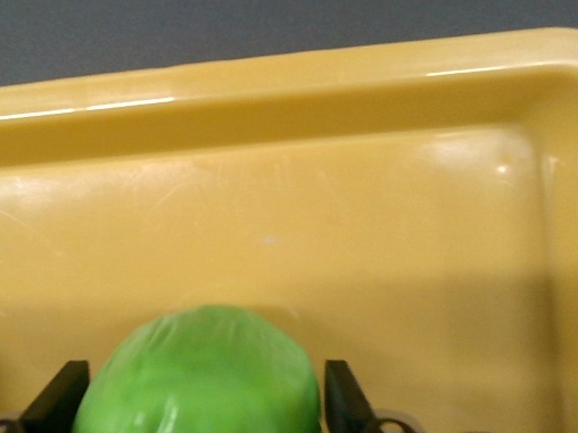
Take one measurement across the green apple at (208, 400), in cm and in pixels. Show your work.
Actual span ~ 6.6 cm
Opposite edges: (82, 400), (320, 400)
Apparent span = 320 - 82 = 238 px
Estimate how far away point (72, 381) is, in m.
0.137
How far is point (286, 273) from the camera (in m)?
0.170
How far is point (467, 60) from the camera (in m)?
0.140
